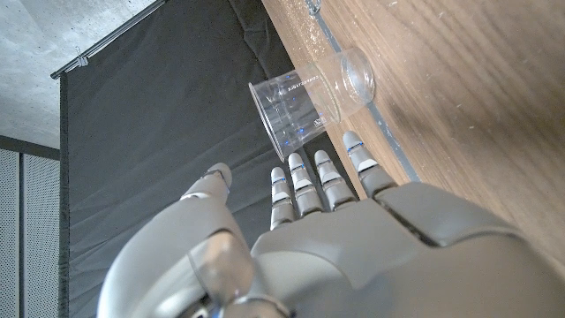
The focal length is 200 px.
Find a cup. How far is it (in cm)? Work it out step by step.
Position in the image: (309, 98)
Edge pixels: (263, 123), (373, 83)
Size in the image = sqrt((373 - 263)**2 + (123 - 83)**2) = 117 px
Actual size ~ 12.6 cm
Distance from the camera = focal length * actual size / size in the image = 200 * 12.6 / 117 = 21.5 cm
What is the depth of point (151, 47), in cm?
77.9
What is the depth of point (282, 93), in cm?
20.3
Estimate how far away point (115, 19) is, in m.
0.870
